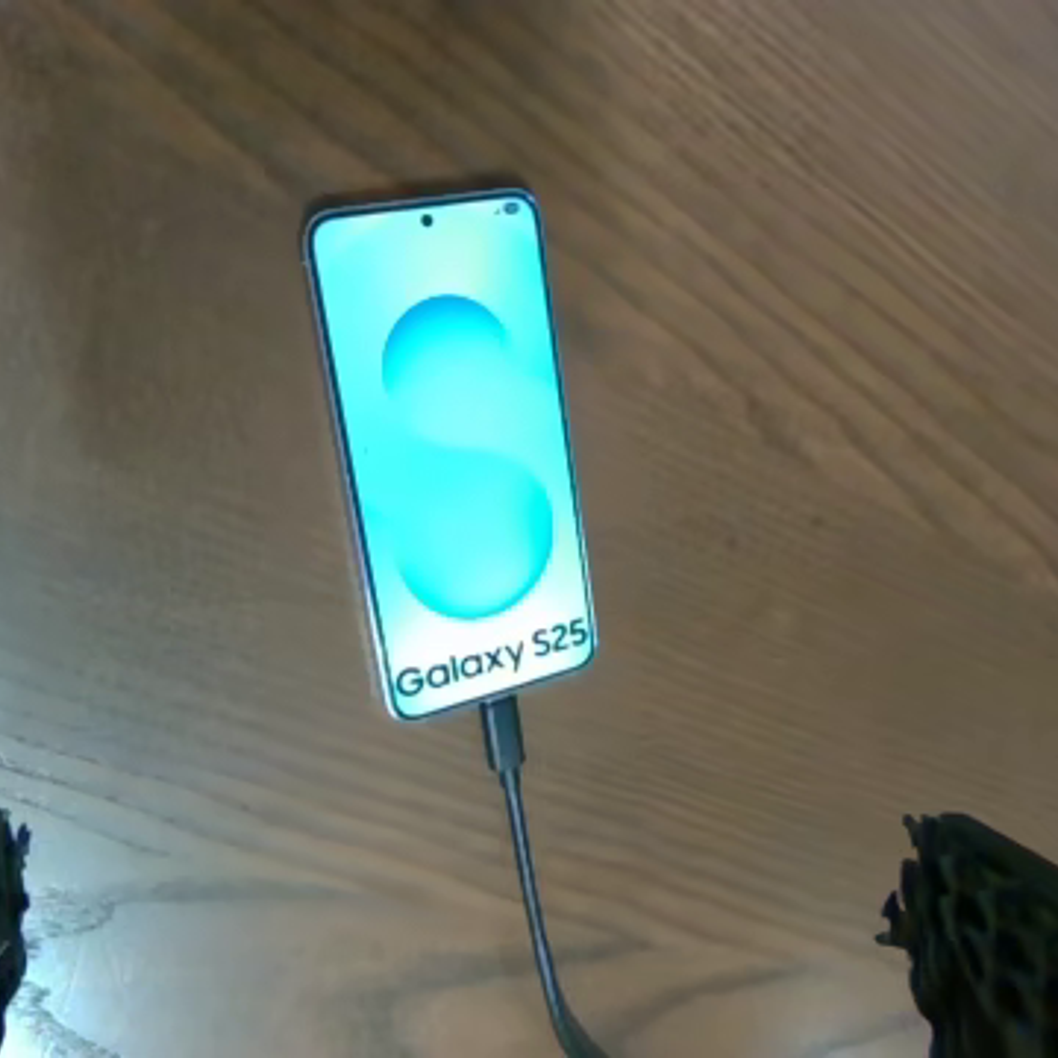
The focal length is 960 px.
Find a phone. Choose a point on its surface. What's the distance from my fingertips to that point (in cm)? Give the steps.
Where the fingertips would meet: at (450, 869), depth ≈ 9.5 cm
Phone: at (436, 327), depth ≈ 26.7 cm
Ahead = object depth - fingertip depth = 26.7 - 9.5 = 17.2 cm
Right of the fingertips ≈ -0.6 cm
Down from the fingertips ≈ -9.1 cm
Total distance = sqrt(ahead^2 + right^2 + down^2) = sqrt(17.2^2 + (-0.6)^2 + (-9.1)^2) = 19.5 cm
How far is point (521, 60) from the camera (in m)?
0.275
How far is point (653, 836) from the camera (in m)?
0.332
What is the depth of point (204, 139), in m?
0.243
